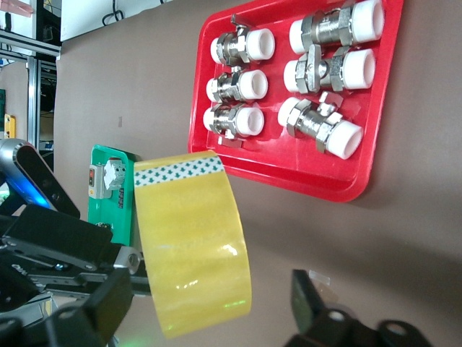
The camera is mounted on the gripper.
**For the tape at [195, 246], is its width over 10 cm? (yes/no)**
no

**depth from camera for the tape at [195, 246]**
around 14.3 cm

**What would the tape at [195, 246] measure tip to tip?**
around 9.6 cm

